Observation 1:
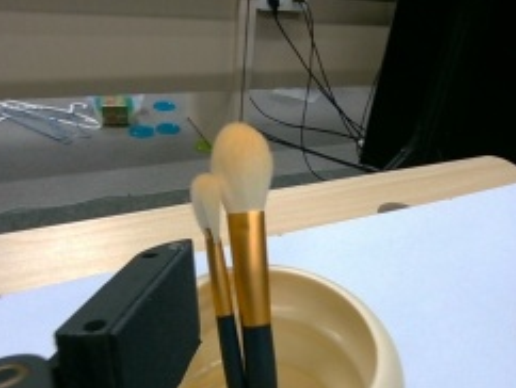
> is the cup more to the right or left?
Right.
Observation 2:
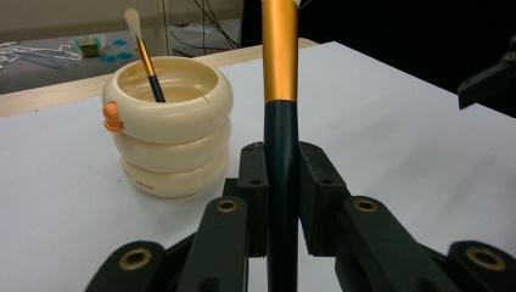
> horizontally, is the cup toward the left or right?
Left.
